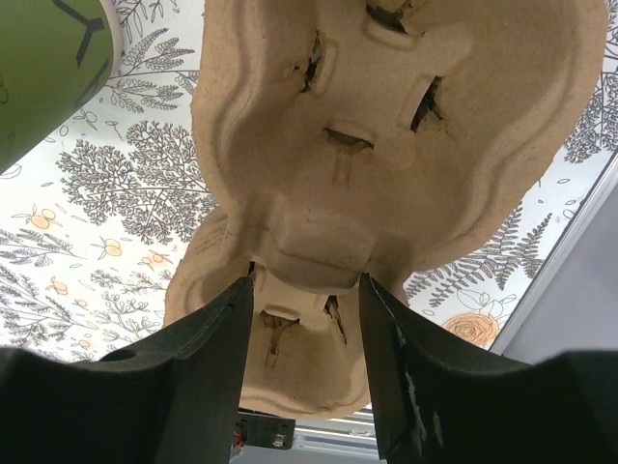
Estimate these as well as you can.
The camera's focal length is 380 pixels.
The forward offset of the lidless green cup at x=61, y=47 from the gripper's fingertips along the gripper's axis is 1.9 inches.
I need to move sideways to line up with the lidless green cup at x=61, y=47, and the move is 3.2 inches to the left.
